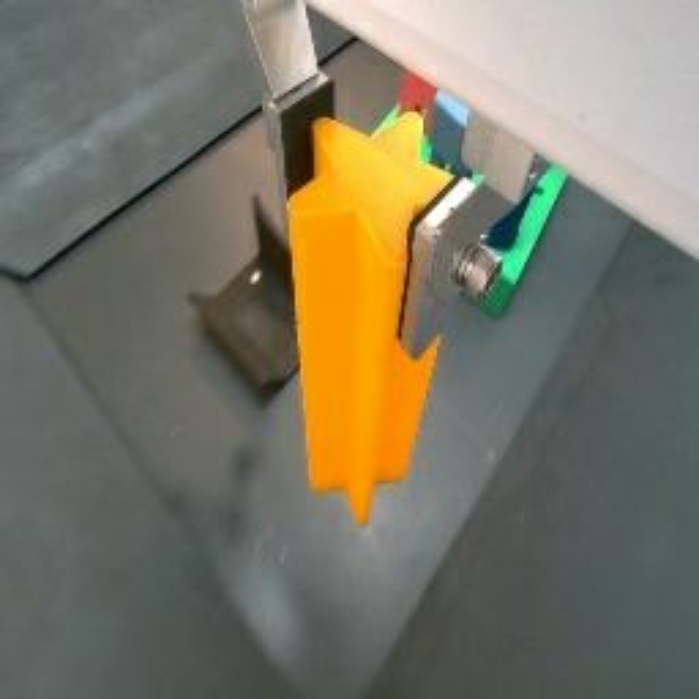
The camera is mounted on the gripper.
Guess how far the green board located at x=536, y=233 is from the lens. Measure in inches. 20 in.
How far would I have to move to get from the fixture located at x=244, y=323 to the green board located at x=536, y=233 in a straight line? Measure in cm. 35 cm.
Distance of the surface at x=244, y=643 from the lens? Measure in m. 0.34 m.
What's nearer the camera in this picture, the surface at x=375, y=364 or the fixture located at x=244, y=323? The surface at x=375, y=364.
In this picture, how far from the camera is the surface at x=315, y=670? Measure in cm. 35 cm.
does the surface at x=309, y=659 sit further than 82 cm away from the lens No.
